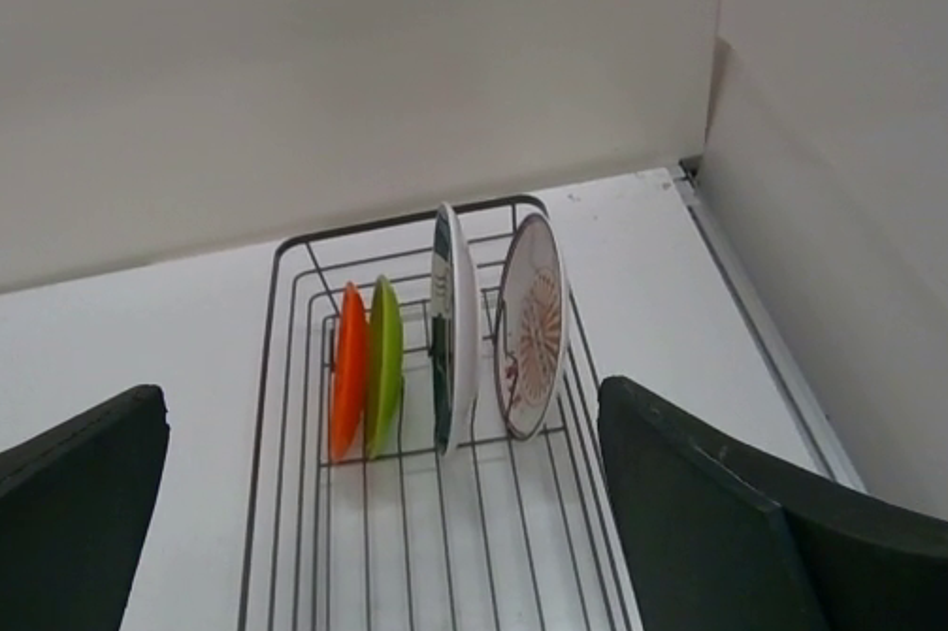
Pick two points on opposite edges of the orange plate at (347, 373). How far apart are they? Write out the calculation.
Actual size ≈ 13.0 cm
Edges: (345, 455), (356, 288)
Size in pixels = √((356 - 345)² + (455 - 288)²) = 167 px
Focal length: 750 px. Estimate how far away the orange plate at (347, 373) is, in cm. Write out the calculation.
Depth = focal length · actual size / size in pixels = 750 · 13.0 / 167 = 58.4 cm
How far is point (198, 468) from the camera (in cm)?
67.1
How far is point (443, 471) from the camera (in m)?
0.621
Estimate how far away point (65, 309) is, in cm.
86.4
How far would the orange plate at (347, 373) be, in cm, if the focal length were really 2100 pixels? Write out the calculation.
Depth = focal length · actual size / size in pixels = 2100 · 13.0 / 167 = 163.5 cm
